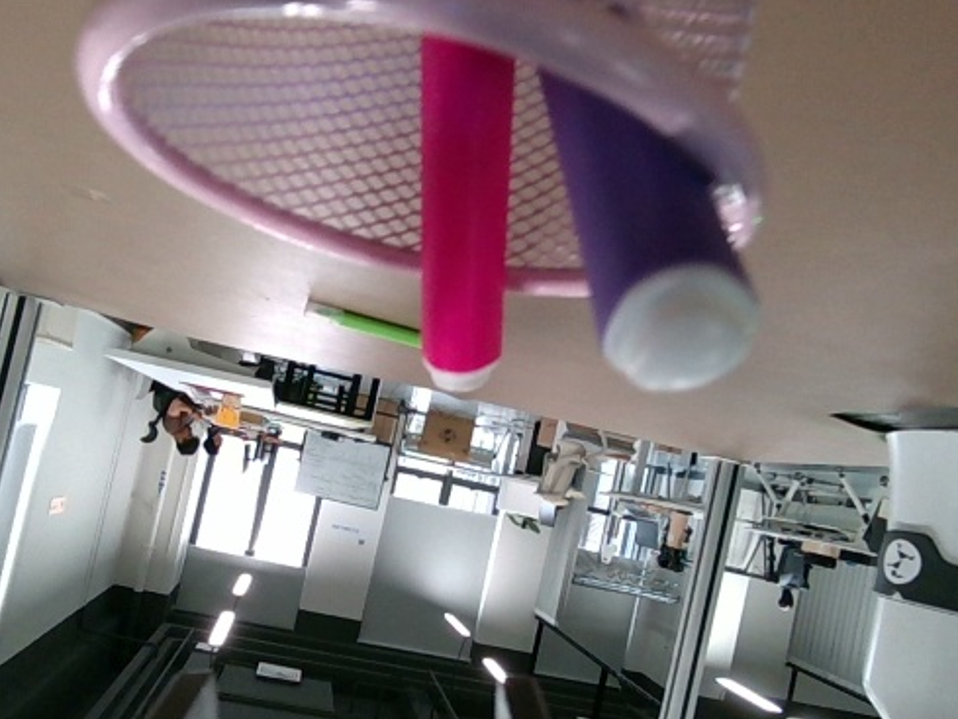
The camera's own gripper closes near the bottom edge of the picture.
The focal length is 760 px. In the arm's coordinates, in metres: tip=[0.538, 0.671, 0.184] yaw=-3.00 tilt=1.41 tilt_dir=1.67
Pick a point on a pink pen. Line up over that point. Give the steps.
Pink pen: pixel (467, 81)
Spot straight below the gripper: (452, 297)
Gap right in the picture ≈ -0.007 m
Gap up in the picture ≈ 0.023 m
Picture right, in the arm's axes = (cos(yaw), sin(yaw)) = (cos(-3.00), sin(-3.00)) = (-0.990, -0.141)
Picture up, in the arm's axes = (-sin(yaw), cos(yaw)) = (0.141, -0.990)
Move = gap right × picture right + gap up × picture up = -0.007 × (-0.990, -0.141) + 0.023 × (0.141, -0.990) = (0.010, -0.022) m
Target = tip + move = (0.538, 0.671) + (0.010, -0.022) = (0.548, 0.649) m
Distance to move = √(0.010² + (-0.022)²) = 0.024 m
Lined up to begin with (within 0.02 m)? 0.024 ≥ 0.02, so no
